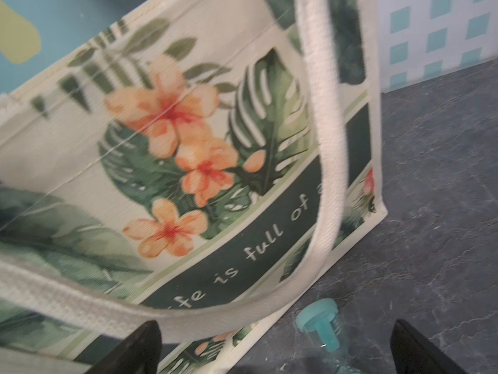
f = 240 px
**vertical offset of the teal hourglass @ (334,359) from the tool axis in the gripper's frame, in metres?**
0.139 metres down.

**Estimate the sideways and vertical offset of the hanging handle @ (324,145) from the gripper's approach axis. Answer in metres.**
0.027 metres right; 0.055 metres up.

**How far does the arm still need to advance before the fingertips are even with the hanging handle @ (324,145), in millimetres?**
Approximately 79 millimetres.

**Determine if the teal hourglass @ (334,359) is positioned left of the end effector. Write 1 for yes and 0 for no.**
0

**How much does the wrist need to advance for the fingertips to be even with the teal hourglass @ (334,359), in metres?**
Approximately 0.082 metres.

